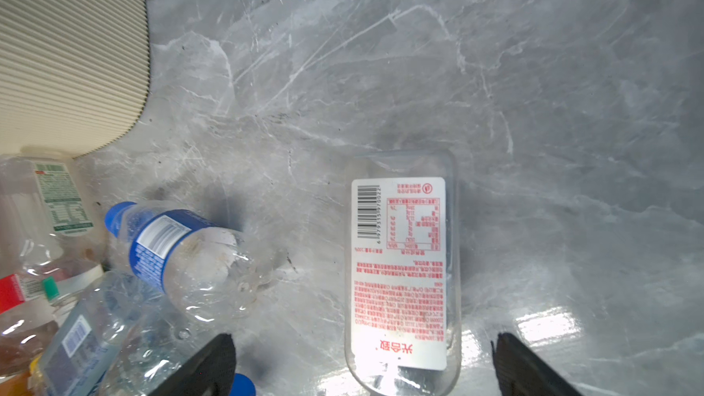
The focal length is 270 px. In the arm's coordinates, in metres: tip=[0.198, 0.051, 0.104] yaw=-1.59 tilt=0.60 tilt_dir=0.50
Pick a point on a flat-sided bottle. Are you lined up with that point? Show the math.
Flat-sided bottle: at (401, 278)
Going straight down, the gripper lands at: (391, 301)
Error right in the picture ≈ 0.005 m
Error up in the picture ≈ 0.011 m
Picture right, in the arm's axes = (cos(yaw), sin(yaw)) = (cos(-1.59), sin(-1.59)) = (-0.019, -1.000)
Picture up, in the arm's axes = (-sin(yaw), cos(yaw)) = (1.000, -0.019)
Move = error right × picture right + error up × picture up = 0.005 × (-0.019, -1.000) + 0.011 × (1.000, -0.019) = (0.011, -0.005) m
New position = tip + move = (0.198, 0.051) + (0.011, -0.005) = (0.209, 0.046) m
Distance to move = √(0.011² + (-0.005)²) = 0.012 m
Lined up (within 0.02 m)? 0.012 < 0.02, so yes
